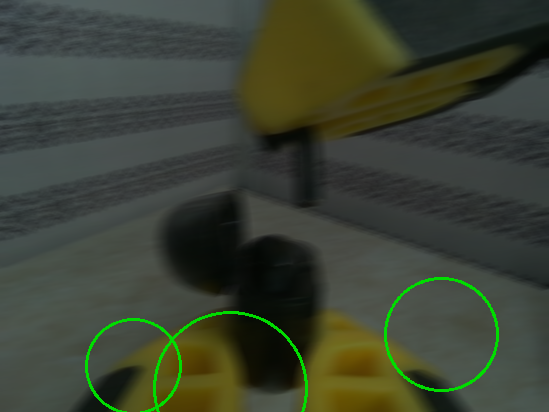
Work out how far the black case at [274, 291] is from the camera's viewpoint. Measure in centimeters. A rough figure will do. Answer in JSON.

{"answer_cm": 7}

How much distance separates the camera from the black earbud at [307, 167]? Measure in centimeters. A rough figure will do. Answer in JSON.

{"answer_cm": 9}

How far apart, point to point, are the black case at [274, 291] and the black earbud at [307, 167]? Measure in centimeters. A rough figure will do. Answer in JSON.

{"answer_cm": 3}

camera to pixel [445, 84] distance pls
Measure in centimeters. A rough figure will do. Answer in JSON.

{"answer_cm": 8}

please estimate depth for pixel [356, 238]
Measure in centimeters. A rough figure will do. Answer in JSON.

{"answer_cm": 65}

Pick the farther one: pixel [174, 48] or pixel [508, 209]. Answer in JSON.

{"answer": "pixel [174, 48]"}

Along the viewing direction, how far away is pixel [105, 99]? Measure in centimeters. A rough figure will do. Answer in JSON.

{"answer_cm": 59}

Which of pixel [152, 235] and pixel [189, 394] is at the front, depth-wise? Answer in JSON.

{"answer": "pixel [189, 394]"}

